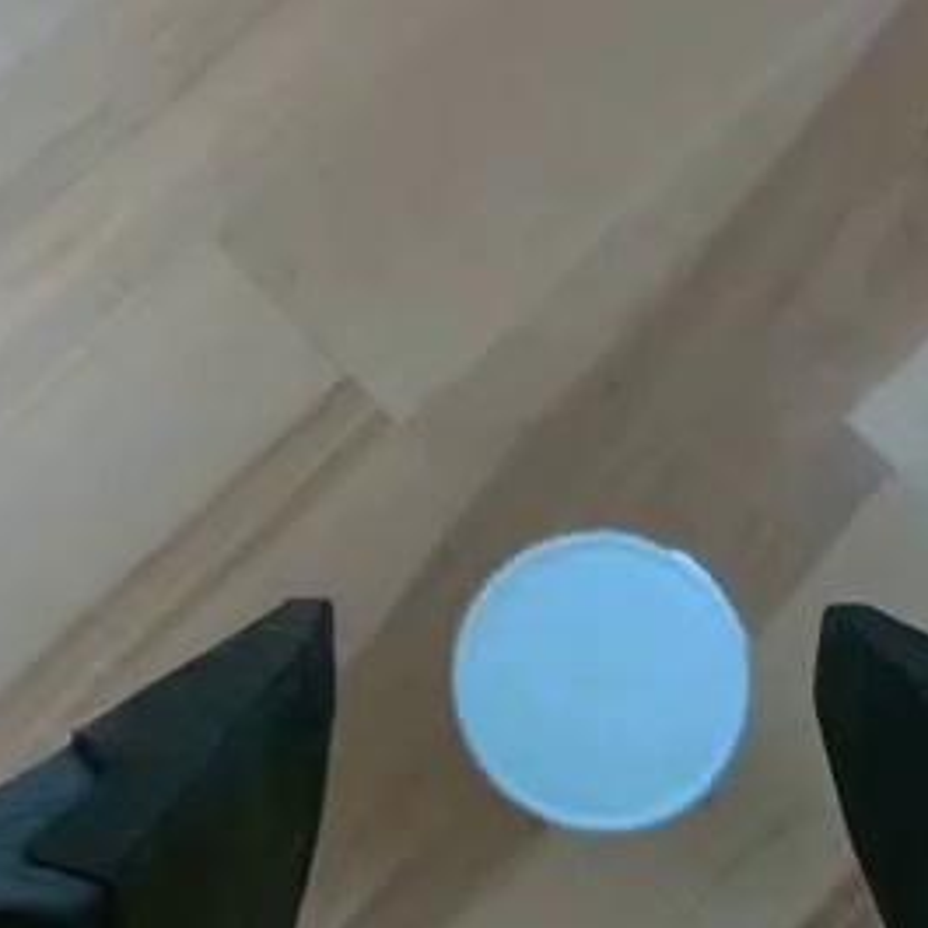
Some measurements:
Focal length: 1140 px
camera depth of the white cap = 0.10 m
